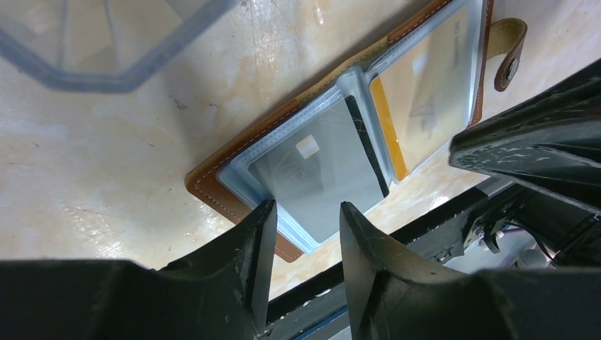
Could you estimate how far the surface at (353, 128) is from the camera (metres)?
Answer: 0.143 m
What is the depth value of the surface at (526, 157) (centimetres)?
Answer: 13.0 cm
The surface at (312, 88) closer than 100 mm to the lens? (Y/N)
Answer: N
